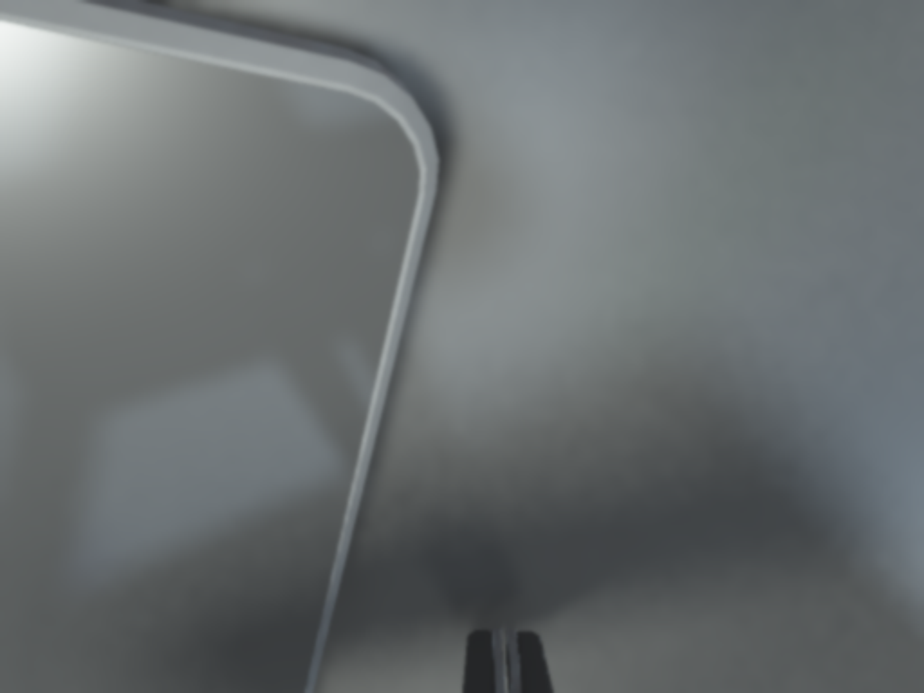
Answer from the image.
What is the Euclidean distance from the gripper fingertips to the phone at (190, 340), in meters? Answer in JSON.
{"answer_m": 0.098}
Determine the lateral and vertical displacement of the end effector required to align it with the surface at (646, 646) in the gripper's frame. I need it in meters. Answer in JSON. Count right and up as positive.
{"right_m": 0.039, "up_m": -0.026}
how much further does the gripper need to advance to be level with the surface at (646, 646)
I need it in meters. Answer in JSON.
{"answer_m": 0.024}
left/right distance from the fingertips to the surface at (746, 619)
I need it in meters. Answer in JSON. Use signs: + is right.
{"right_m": 0.068}
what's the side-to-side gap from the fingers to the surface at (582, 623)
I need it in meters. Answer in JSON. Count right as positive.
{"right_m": 0.019}
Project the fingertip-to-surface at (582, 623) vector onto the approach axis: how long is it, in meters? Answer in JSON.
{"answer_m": 0.012}
